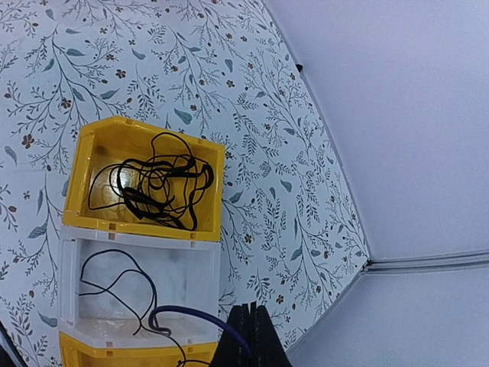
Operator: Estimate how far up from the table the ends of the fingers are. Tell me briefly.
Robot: The tool tip's height over the table is 25.9 cm.
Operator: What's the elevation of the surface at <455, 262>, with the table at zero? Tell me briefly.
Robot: Measured up from the table, the surface at <455, 262> is at 22.6 cm.
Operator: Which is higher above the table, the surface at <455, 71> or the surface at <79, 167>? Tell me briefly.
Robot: The one that's higher is the surface at <455, 71>.
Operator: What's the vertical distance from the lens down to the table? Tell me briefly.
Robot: The lens's height over the table is 34.4 cm.
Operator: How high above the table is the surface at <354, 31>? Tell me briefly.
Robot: Relative to the table, the height of the surface at <354, 31> is 16.7 cm.
